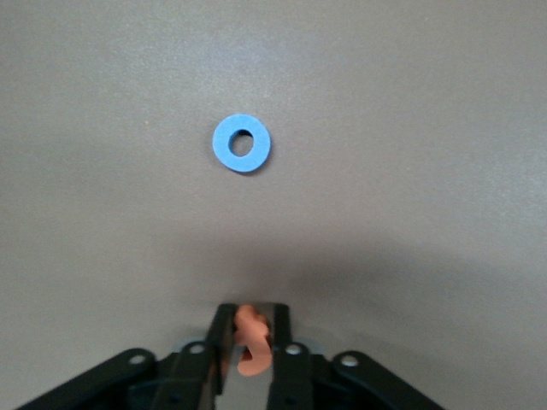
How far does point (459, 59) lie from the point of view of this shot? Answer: 14.7 centimeters.
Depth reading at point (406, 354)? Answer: 16.0 centimeters.
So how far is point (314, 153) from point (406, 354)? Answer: 10.7 centimeters.
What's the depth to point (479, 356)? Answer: 15.9 centimeters.
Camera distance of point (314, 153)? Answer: 15.2 centimeters.
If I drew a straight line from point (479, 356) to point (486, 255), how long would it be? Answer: 5.0 centimeters.
